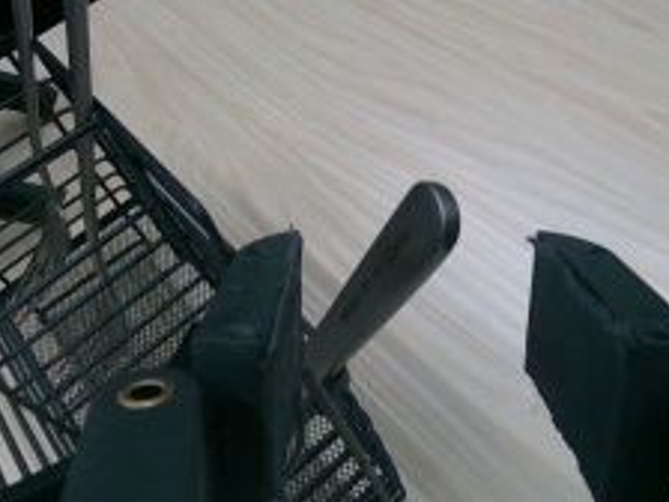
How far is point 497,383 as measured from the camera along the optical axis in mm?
265

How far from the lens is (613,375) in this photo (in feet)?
0.239

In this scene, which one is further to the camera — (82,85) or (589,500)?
(589,500)

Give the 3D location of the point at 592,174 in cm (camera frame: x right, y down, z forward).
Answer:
(12.7, -3.8, 31.4)

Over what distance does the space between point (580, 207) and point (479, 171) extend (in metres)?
0.054

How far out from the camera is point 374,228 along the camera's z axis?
32.3 cm

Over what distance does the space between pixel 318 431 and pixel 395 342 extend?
0.051 m

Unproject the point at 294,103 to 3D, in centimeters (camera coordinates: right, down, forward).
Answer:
(-2.4, -8.9, 38.8)

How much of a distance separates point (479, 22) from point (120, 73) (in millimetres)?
239

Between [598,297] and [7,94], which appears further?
[7,94]

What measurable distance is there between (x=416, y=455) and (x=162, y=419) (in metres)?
0.209

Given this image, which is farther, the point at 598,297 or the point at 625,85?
the point at 625,85

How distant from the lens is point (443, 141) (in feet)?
1.138

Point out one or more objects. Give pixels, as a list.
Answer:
- black wire cutlery basket (88, 330)

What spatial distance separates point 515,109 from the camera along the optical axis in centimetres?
34.9

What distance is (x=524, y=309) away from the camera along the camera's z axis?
0.281 metres

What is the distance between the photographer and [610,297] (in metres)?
0.079

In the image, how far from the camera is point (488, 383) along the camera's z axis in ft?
0.873
